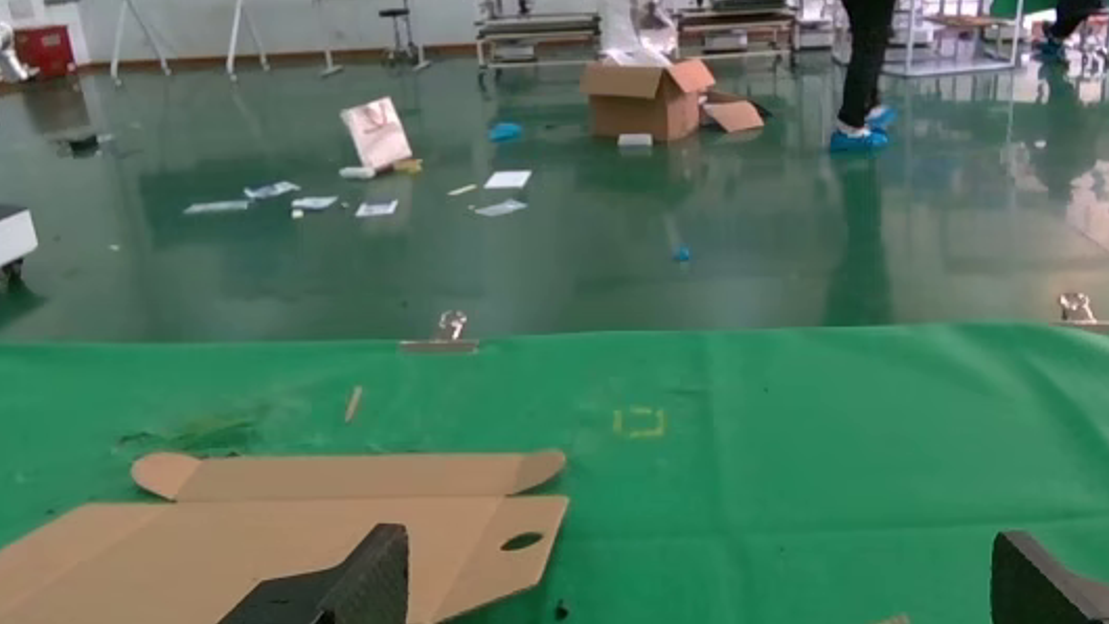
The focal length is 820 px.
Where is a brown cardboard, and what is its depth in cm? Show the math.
Position in the image: (635, 99)
Edges: (591, 102), (698, 100)
Size in pixels = √((698 − 591)² + (102 − 100)²) = 107 px
True size ≈ 58.2 cm
Depth = focal length × true size / size in pixels = 820 × 58.2 / 107 = 446.0 cm
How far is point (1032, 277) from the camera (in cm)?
293.8
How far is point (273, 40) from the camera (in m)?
7.210
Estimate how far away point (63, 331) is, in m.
2.589
